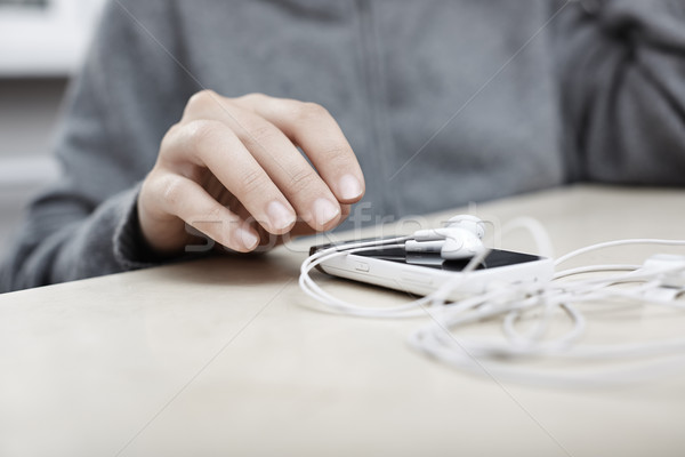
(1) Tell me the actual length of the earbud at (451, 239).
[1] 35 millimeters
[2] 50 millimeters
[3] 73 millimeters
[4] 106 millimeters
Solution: [1]
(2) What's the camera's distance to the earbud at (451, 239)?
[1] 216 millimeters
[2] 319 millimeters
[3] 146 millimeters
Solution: [2]
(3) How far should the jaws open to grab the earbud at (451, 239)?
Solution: 17 millimeters
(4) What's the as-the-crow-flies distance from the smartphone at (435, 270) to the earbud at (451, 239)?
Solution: 21 millimeters
